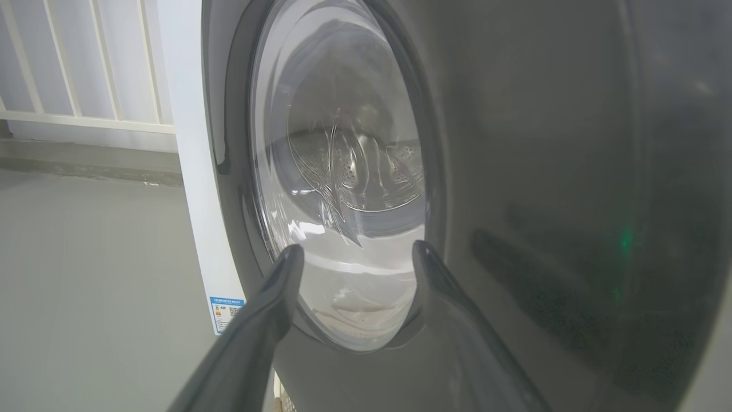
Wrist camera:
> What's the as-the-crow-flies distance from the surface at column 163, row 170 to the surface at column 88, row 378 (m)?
0.830
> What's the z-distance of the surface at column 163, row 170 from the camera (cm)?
112.4
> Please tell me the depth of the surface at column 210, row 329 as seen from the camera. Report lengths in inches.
24.4
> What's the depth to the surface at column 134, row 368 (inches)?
20.7
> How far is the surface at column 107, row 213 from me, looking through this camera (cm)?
92.7
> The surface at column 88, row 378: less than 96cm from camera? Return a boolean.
True
